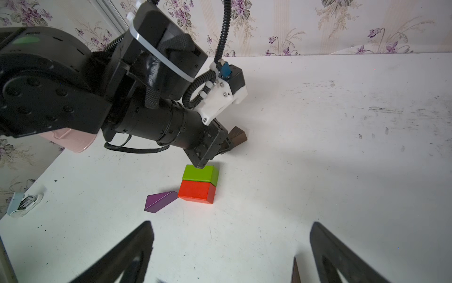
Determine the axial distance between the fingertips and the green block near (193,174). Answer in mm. 178 millimetres.
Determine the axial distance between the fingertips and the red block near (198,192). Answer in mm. 148 millimetres.
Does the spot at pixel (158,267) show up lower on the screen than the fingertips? Yes.
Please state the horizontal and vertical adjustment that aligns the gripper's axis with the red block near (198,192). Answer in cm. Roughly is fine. It's 5 centimetres left and 11 centimetres down.
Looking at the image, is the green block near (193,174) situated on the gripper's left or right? Left, judging by the image.
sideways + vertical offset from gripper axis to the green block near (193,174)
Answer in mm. You'd move 64 millimetres left and 99 millimetres down.
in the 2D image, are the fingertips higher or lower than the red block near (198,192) In the 2D image, the fingertips appear lower than the red block near (198,192).
